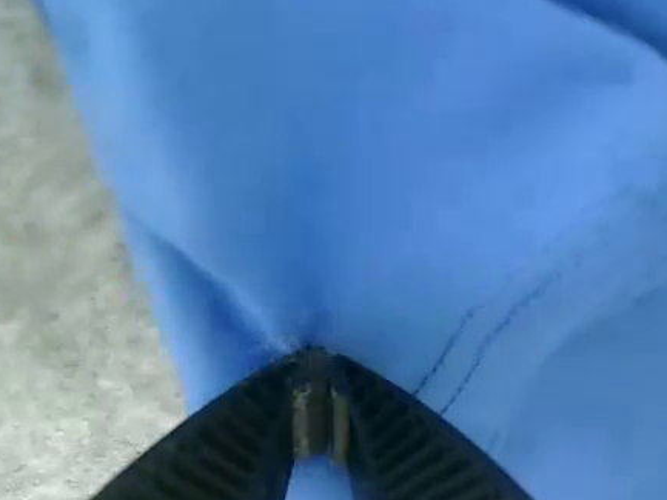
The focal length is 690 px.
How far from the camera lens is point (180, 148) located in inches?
4.37

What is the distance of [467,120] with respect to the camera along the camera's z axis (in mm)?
104

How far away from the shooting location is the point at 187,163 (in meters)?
0.113

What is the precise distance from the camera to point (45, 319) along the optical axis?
145 millimetres

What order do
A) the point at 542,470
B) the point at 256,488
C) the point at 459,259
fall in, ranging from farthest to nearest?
the point at 542,470 → the point at 459,259 → the point at 256,488

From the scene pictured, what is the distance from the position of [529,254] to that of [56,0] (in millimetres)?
82

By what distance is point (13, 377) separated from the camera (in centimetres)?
15.6

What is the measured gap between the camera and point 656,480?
0.143 meters

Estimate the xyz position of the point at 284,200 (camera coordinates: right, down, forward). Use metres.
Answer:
(-0.008, -0.008, 0.115)

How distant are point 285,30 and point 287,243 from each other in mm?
37

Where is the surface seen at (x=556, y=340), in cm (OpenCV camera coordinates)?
(4.1, 1.7, 12.5)

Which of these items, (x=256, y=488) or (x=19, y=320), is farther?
(x=19, y=320)

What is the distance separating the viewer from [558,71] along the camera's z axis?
9.8cm

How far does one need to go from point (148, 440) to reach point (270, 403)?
60 mm

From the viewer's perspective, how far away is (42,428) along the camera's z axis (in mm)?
165

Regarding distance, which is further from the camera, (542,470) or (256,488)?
(542,470)

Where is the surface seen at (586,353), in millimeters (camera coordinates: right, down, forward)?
(47, 19, 126)

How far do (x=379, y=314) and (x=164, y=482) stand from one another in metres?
0.049

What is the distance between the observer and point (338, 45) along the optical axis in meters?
0.100

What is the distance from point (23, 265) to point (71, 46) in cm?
5.0

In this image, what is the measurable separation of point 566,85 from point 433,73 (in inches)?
0.76

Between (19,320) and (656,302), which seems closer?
(656,302)

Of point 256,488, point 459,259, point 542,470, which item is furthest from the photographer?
point 542,470
